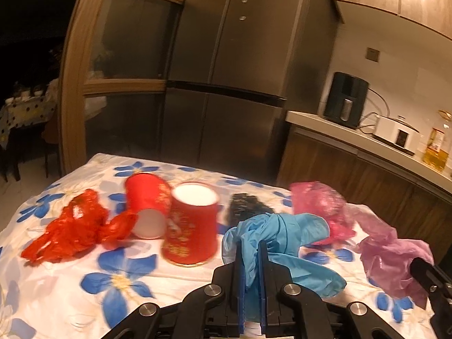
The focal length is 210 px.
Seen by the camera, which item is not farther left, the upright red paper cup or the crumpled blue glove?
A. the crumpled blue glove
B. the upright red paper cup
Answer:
A
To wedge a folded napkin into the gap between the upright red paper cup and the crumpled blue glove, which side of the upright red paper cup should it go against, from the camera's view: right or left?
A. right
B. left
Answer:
A
